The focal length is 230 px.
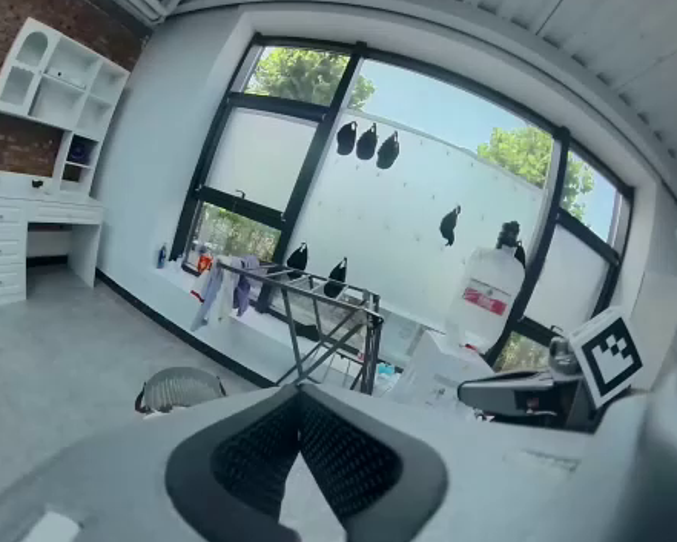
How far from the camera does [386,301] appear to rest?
1.647 metres

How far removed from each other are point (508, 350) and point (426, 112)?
1.883 meters

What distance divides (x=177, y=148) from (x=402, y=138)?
161.5 cm

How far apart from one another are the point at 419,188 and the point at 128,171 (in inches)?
90.66

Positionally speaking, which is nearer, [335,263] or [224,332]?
[224,332]

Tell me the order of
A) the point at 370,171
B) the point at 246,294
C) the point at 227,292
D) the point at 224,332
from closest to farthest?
the point at 227,292 < the point at 246,294 < the point at 224,332 < the point at 370,171

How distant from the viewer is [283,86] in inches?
60.20

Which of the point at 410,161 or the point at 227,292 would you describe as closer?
the point at 227,292

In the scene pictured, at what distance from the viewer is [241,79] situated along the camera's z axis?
4.950 feet

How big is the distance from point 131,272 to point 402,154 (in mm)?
2292

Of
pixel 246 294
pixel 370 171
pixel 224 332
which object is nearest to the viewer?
pixel 246 294

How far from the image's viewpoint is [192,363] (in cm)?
129.8

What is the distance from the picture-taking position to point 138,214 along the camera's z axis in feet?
4.554

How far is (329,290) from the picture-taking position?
163.9cm

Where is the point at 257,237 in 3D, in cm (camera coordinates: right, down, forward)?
(-61.6, -26.2, 168.5)

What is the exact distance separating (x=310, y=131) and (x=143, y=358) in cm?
192.4

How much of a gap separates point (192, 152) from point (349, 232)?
53.74 inches

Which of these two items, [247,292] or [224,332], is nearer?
[247,292]

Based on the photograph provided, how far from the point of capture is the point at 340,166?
1573 millimetres

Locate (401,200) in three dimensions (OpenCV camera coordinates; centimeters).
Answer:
(43.8, -48.1, 156.4)

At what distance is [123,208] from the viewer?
1.400 meters

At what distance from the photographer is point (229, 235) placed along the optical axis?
5.641 feet

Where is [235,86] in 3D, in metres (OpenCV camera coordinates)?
(-0.790, -1.540, 1.494)
